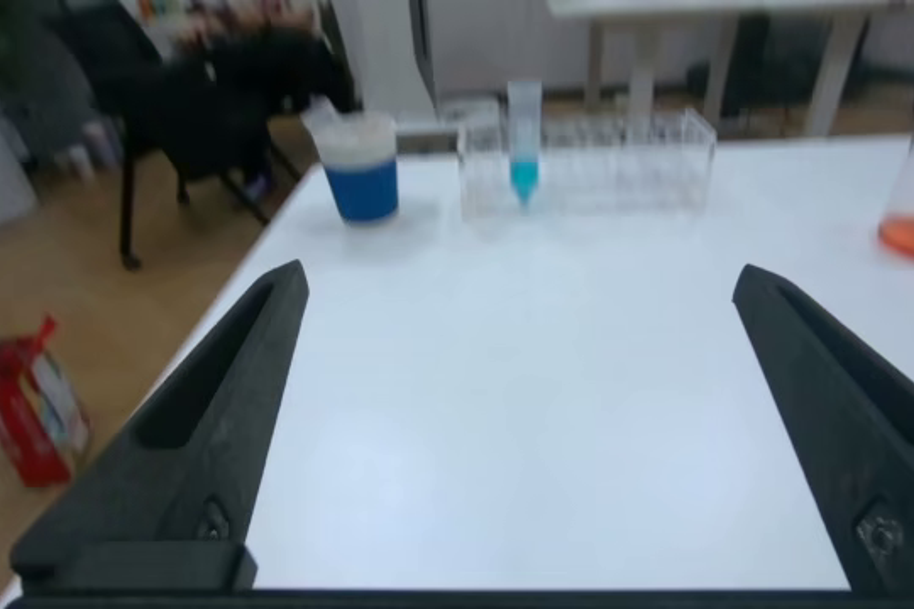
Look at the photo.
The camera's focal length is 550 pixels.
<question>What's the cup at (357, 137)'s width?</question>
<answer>6.5 centimetres</answer>
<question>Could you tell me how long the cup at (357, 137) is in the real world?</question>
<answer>10.8 centimetres</answer>
